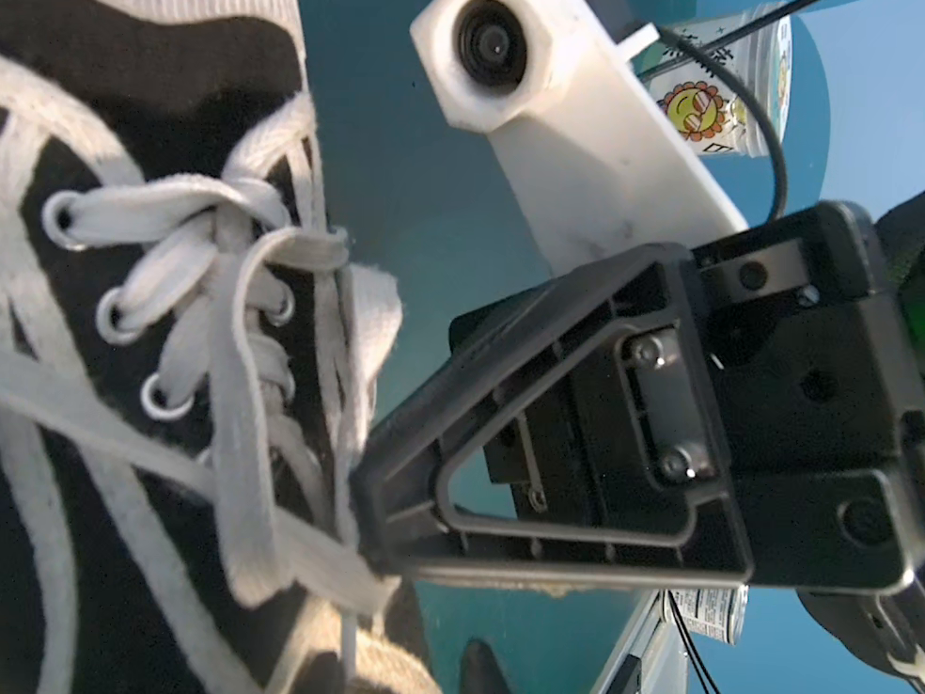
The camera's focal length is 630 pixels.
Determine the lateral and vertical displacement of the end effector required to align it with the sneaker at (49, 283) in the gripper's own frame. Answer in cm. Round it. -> Left: 5 centimetres and up: 5 centimetres
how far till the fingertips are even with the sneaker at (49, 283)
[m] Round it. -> 0.02 metres
